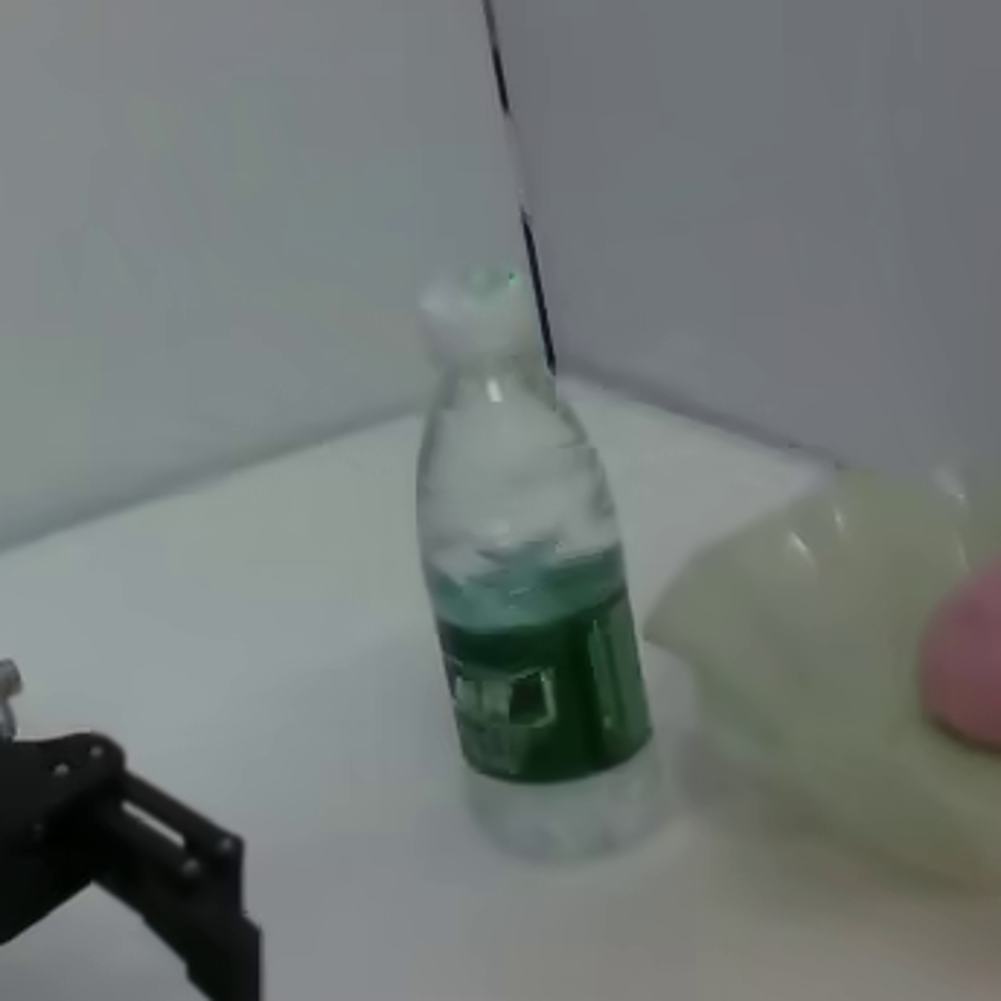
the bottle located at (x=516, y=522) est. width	2 inches
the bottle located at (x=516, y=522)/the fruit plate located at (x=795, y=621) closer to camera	the bottle
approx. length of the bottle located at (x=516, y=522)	7 inches
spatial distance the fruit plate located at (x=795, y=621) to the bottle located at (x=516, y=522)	5 inches
